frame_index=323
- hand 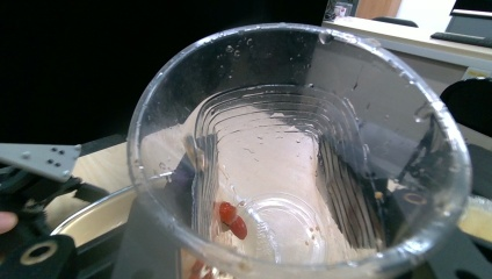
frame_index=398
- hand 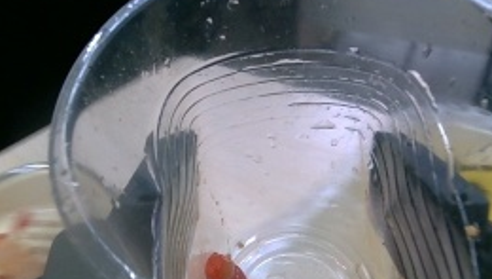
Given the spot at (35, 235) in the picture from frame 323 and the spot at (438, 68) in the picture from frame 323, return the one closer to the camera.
the spot at (35, 235) in the picture from frame 323
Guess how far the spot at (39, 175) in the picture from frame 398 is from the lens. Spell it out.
two hundred sixty-seven millimetres
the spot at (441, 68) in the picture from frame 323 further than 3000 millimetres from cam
no
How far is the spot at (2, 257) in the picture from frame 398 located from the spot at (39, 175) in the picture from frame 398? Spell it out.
fifty-three millimetres
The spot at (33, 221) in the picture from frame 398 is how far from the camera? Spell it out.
two hundred sixty-six millimetres
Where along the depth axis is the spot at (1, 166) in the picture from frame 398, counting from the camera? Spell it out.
five hundred four millimetres
